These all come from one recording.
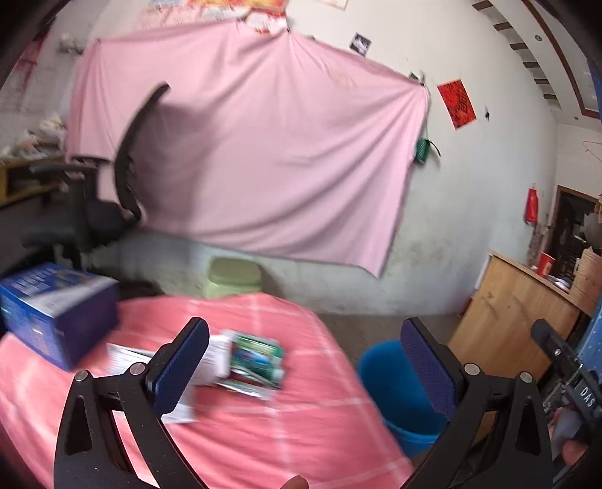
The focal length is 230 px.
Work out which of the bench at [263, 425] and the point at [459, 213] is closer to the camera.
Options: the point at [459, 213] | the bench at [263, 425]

the bench at [263, 425]

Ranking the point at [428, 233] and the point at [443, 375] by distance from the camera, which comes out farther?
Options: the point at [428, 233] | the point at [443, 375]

the point at [428, 233]

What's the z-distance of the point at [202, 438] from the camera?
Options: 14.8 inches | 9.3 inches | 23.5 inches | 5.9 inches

5.9 inches

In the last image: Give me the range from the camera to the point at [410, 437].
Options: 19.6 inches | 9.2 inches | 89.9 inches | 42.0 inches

9.2 inches

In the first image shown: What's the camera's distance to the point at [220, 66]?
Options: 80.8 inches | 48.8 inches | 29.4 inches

29.4 inches

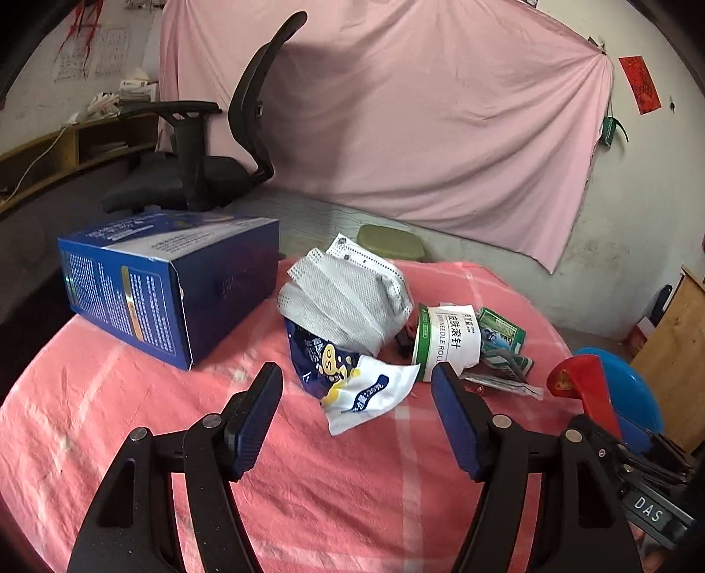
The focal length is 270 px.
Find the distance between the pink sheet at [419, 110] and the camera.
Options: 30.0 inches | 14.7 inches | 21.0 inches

30.0 inches

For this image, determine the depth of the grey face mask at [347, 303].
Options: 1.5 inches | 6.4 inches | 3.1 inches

6.4 inches

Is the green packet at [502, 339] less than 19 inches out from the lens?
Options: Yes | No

Yes

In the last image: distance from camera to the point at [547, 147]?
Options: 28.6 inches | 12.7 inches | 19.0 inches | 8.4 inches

28.6 inches

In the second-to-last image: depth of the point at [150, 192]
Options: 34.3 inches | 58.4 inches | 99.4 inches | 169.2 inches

34.3 inches

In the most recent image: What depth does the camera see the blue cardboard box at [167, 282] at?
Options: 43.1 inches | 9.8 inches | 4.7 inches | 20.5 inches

4.7 inches

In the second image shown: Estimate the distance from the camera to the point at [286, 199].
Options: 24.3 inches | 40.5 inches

40.5 inches

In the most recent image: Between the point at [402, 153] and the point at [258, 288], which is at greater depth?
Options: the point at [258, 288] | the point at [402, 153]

the point at [402, 153]

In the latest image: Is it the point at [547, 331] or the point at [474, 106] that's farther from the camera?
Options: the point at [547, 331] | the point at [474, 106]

the point at [474, 106]

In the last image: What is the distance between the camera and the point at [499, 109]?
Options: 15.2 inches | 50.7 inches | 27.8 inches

27.8 inches

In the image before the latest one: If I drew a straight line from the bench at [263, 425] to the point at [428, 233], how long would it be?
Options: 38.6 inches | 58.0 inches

58.0 inches

